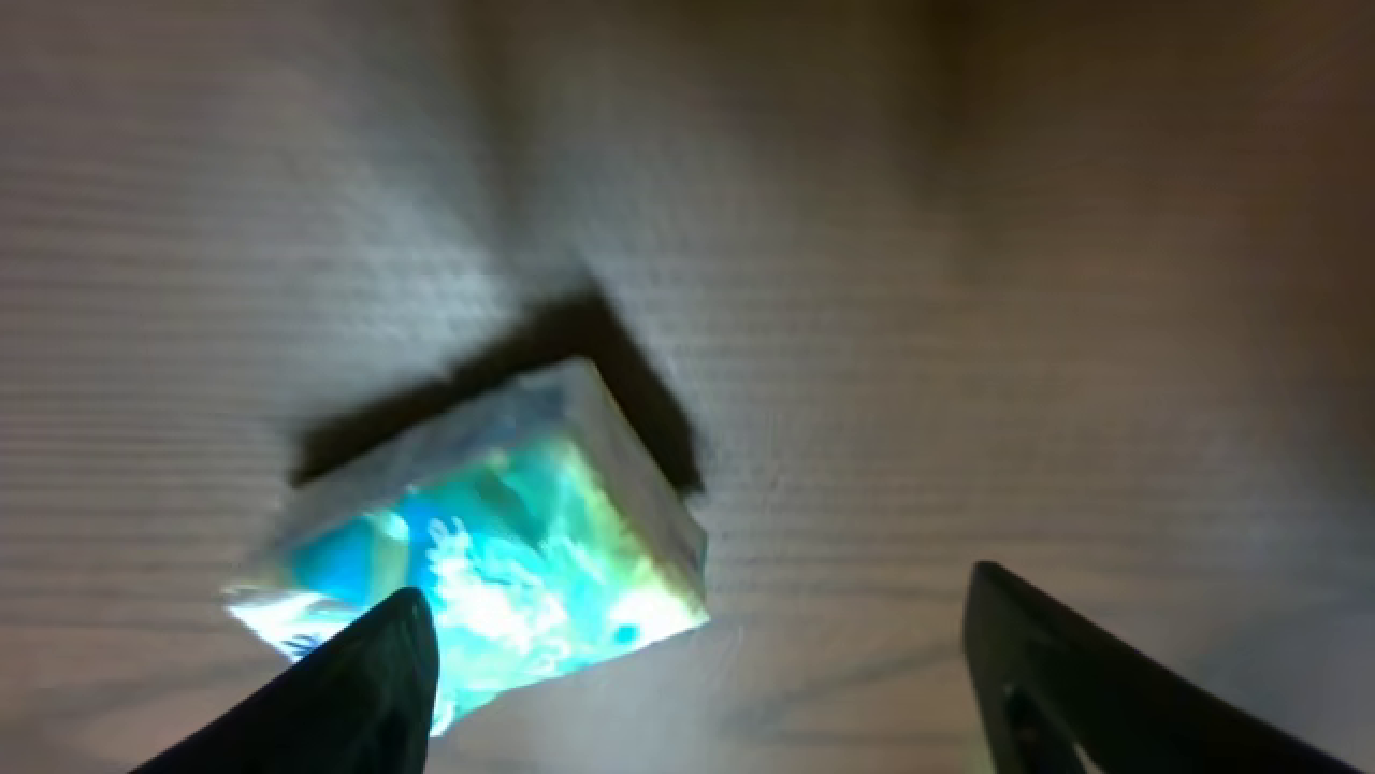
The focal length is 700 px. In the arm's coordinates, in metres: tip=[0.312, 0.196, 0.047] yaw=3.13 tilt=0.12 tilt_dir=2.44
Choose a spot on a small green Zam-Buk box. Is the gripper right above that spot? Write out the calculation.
Small green Zam-Buk box: pixel (512, 512)
Spot straight below the gripper: (656, 419)
Offset right in the picture ≈ -0.025 m
Offset up in the picture ≈ 0.002 m
Picture right, in the arm's axes = (cos(yaw), sin(yaw)) = (cos(3.13), sin(3.13)) = (-1.000, 0.012)
Picture up, in the arm's axes = (-sin(yaw), cos(yaw)) = (-0.012, -1.000)
Move = offset right × picture right + offset up × picture up = -0.025 × (-1.000, 0.012) + 0.002 × (-0.012, -1.000) = (0.025, -0.002) m
Target = tip + move = (0.312, 0.196) + (0.025, -0.002) = (0.337, 0.194) m
Distance to move = √(0.025² + (-0.002)²) = 0.025 m
Lined up (within 0.02 m)? 0.025 ≥ 0.02, so no
